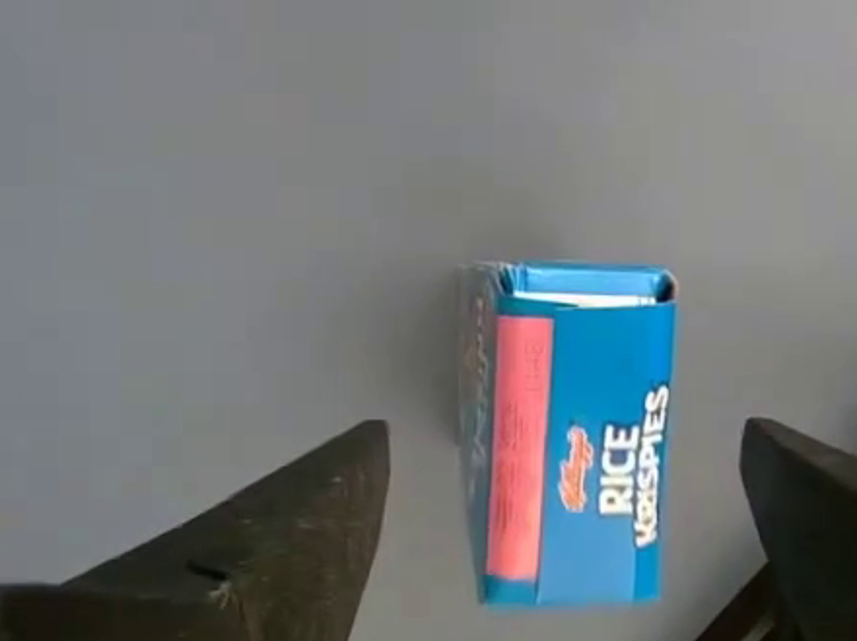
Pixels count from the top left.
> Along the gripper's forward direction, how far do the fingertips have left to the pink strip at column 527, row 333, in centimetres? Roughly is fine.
3 centimetres
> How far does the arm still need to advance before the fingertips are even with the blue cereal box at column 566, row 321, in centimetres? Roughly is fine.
3 centimetres
